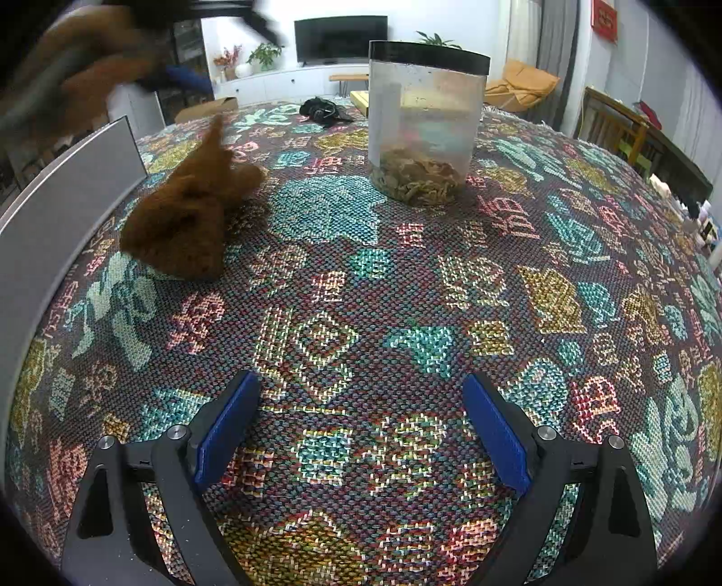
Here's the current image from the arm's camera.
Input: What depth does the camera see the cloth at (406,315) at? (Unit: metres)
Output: It's roughly 0.131 metres from the lens.
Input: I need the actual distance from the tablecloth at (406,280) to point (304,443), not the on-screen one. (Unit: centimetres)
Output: ~9.4 centimetres
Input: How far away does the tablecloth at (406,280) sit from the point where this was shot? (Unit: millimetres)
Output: Maybe 145 millimetres.
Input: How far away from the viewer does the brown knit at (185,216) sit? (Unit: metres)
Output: Somewhere near 0.128 metres.
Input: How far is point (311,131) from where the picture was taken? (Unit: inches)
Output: About 11.6 inches from the camera.
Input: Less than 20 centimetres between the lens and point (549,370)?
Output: Yes
